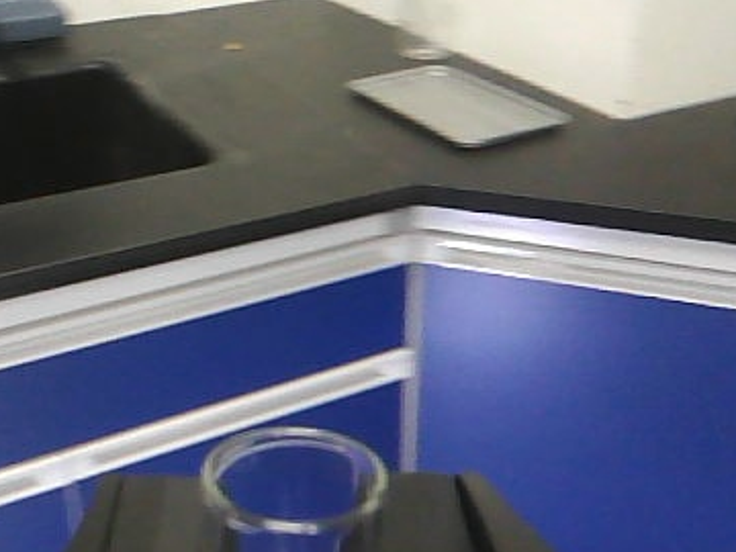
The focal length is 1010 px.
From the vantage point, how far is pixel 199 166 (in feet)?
3.63

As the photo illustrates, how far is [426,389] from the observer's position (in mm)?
1147

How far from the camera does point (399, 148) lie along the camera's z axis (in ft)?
3.56

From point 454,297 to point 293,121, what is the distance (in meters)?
0.27

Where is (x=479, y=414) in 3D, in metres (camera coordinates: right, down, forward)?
(0.123, 0.154, 1.142)

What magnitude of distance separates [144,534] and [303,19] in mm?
1492

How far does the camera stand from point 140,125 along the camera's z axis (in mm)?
1263

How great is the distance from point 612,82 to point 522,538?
3.619ft

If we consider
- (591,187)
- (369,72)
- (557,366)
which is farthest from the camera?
(369,72)

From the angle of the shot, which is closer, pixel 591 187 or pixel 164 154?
pixel 591 187

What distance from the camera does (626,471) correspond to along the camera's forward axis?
3.693 feet

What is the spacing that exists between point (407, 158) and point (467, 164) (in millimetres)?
61

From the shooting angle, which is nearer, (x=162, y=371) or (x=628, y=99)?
(x=162, y=371)

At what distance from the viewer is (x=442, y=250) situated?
41.58 inches

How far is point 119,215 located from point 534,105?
510 millimetres

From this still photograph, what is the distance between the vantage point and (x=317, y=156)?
3.476 feet

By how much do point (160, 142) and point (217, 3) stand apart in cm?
48.6

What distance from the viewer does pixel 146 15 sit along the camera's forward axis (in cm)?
155.5

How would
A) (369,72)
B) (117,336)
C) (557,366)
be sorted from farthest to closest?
(369,72) > (557,366) > (117,336)

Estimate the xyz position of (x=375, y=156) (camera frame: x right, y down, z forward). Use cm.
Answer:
(0.7, -12.6, 106.2)

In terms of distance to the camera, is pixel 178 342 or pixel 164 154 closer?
pixel 178 342

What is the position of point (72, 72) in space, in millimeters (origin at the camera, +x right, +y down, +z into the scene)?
(-389, -270, 1312)

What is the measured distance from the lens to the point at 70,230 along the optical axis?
0.90m
